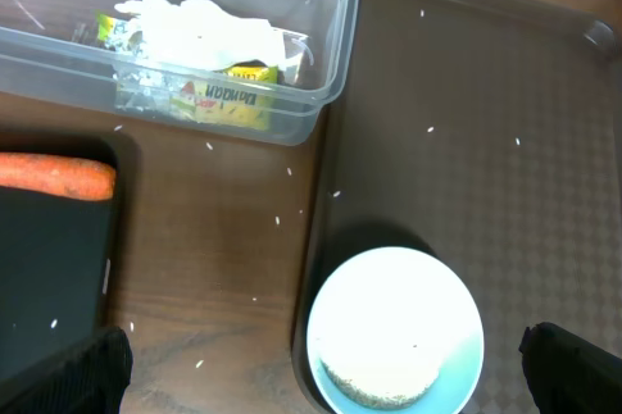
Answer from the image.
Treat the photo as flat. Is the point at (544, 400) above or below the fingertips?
below
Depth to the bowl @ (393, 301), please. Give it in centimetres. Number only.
30.7
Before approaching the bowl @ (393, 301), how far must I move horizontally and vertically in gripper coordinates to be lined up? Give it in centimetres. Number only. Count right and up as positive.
(4.8, -13.1)
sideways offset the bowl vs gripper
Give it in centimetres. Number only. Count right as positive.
4.8
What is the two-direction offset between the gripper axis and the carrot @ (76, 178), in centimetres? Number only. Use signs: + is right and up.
(-17.1, -3.9)
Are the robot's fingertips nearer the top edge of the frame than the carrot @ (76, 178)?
no
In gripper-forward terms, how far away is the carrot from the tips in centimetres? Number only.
18.6
